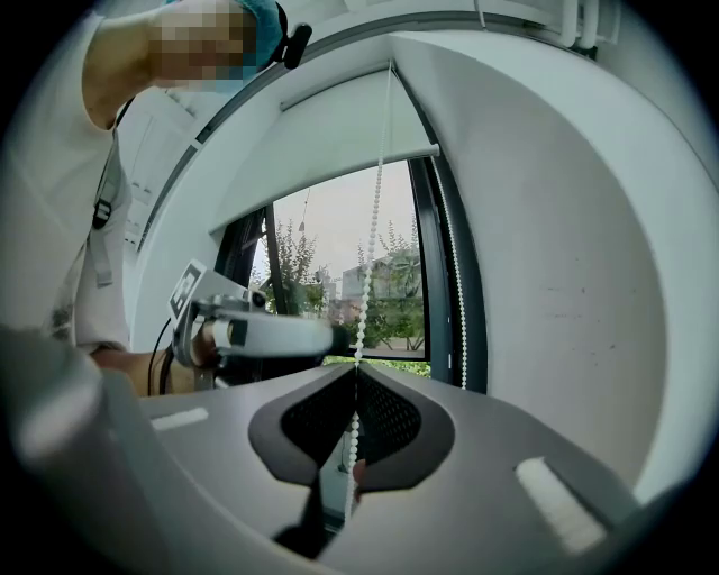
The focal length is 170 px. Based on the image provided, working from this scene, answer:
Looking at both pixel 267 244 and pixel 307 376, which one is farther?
pixel 267 244

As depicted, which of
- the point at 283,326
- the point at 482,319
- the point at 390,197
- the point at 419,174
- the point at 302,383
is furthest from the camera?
the point at 390,197

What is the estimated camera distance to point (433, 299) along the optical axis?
0.946ft

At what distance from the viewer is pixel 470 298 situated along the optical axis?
0.229m

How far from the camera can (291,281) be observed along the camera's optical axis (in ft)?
2.356

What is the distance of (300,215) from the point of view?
0.698m

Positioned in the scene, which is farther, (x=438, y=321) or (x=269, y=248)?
(x=269, y=248)

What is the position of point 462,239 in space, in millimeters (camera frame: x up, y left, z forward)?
(71, -169, 254)

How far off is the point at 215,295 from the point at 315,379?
11.7 cm

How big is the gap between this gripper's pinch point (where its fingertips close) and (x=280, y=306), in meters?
0.741

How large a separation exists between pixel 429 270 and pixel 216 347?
1.065 ft

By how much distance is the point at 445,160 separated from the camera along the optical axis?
30.5 centimetres

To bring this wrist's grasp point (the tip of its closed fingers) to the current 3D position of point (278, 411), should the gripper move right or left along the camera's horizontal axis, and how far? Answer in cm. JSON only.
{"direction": "left", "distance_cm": 2.2}

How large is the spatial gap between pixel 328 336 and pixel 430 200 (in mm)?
349

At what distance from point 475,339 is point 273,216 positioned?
0.857 meters

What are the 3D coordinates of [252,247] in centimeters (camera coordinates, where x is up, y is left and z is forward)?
(15.1, 47.0, 65.9)

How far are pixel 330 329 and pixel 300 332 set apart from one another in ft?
0.068

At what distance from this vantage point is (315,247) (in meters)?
0.677

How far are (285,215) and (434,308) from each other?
2.417 ft

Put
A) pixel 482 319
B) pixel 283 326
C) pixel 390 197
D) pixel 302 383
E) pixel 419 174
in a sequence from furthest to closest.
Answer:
pixel 390 197
pixel 419 174
pixel 482 319
pixel 283 326
pixel 302 383

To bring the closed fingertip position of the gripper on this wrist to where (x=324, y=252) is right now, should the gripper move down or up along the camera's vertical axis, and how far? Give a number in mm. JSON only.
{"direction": "up", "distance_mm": 175}

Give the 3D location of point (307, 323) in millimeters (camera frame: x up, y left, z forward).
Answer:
(-28, 36, 112)

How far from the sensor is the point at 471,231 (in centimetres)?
25.2

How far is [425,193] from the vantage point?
0.339 meters

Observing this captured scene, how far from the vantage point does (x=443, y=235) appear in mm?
312

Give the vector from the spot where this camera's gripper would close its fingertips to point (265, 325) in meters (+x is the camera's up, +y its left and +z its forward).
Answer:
(0.023, 0.060, 0.003)

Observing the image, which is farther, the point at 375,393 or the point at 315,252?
the point at 315,252
